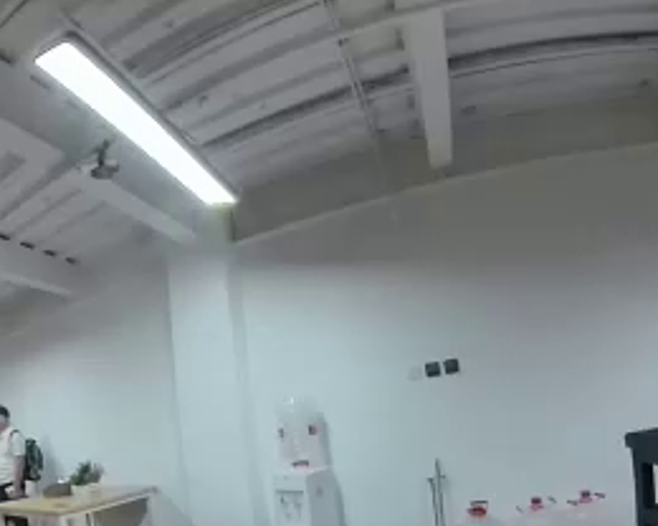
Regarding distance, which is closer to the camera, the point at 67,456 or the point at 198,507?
the point at 198,507

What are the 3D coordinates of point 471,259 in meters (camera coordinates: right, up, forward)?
(0.855, 0.041, 2.295)

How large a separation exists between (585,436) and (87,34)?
3123mm

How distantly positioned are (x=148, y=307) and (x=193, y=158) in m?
1.74

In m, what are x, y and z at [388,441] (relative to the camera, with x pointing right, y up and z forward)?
(0.371, -1.034, 2.084)

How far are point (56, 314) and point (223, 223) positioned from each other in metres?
2.09

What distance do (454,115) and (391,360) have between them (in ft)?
5.23

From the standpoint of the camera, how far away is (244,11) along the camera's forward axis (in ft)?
5.31

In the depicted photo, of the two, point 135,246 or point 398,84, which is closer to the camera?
point 398,84

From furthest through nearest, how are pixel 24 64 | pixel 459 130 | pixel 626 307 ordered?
1. pixel 459 130
2. pixel 626 307
3. pixel 24 64

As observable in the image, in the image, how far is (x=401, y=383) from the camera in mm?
2187

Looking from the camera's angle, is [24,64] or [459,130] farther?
[459,130]

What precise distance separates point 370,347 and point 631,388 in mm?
1517

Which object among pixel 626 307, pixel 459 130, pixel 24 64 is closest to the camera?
pixel 24 64

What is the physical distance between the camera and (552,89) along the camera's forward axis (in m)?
2.26

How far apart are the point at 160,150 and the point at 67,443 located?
2917 millimetres

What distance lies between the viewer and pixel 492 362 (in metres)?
2.07

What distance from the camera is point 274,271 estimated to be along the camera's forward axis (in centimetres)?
265.7

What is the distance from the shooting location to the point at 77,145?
68.92 inches

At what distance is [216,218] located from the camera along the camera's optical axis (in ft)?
9.02

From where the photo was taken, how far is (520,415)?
1914 millimetres

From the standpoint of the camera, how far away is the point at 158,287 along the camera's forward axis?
2925mm

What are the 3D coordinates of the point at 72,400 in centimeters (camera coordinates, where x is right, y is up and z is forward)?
(-233.7, -115.2, 286.2)
